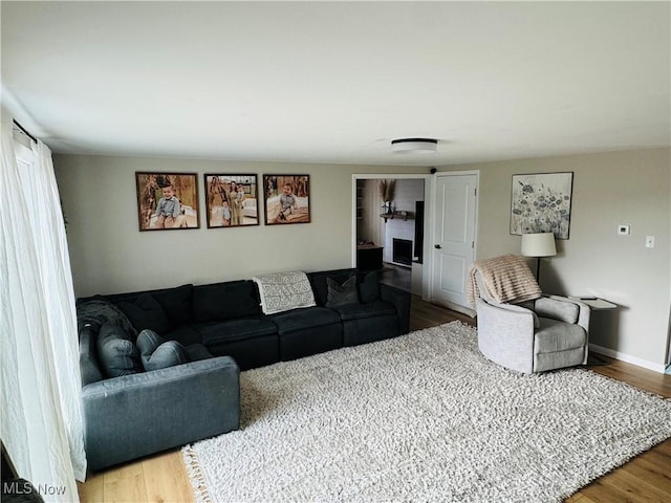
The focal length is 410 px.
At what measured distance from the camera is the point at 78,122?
2221 mm

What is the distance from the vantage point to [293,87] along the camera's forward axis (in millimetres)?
1582

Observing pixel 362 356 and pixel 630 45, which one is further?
pixel 362 356

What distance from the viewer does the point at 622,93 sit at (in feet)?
5.64

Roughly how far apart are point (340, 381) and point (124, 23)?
3217mm

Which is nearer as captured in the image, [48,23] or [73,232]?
[48,23]

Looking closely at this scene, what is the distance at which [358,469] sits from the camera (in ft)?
8.19

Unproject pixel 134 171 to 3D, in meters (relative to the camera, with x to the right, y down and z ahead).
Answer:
(-2.05, -0.82, 4.15)

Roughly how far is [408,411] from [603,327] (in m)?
2.58

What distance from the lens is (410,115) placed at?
214 centimetres

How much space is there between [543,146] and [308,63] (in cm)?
292

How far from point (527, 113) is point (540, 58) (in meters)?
0.92

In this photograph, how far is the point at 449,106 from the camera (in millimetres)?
1930

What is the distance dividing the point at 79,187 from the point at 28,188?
1.52 meters

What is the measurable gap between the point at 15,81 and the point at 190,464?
2.28 m

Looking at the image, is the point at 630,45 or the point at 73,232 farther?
the point at 73,232

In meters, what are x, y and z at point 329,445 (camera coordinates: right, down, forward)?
(-0.04, 1.31, 2.73)

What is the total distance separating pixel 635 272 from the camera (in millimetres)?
3967

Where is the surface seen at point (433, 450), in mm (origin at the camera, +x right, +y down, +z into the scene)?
(646, 1310, 2676)

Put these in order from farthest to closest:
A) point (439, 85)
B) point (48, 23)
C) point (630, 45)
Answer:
point (439, 85), point (630, 45), point (48, 23)

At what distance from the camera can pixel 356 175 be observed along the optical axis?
5469mm

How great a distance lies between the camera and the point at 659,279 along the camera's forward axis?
150 inches

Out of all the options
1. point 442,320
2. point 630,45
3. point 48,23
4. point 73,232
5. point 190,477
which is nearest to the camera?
point 48,23
